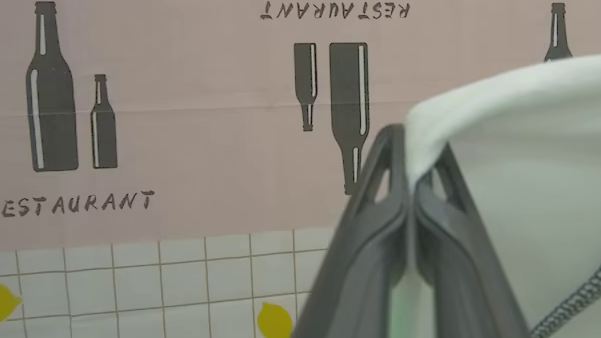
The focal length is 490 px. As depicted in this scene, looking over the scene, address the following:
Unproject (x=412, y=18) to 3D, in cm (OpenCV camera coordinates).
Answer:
(13.5, -18.5, 56.9)

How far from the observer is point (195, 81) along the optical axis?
0.594m

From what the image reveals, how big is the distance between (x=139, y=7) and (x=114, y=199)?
0.739ft

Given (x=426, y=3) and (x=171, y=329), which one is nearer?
(x=426, y=3)

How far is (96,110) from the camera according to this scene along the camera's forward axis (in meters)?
0.603

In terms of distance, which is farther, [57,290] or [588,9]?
[57,290]

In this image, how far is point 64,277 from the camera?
636 mm

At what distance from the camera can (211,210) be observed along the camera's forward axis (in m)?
0.616

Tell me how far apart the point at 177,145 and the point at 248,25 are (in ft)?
0.537

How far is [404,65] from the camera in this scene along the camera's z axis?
0.578 m

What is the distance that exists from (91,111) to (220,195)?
0.175 meters

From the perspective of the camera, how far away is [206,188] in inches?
24.11

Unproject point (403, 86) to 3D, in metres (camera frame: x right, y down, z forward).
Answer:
(0.125, -0.102, 0.582)

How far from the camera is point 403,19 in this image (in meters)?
0.570

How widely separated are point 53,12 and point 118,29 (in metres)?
0.071

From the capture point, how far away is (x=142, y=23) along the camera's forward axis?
587mm

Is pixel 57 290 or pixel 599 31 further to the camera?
pixel 57 290

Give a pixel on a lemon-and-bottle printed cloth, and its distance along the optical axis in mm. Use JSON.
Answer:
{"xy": [152, 91], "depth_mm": 596}
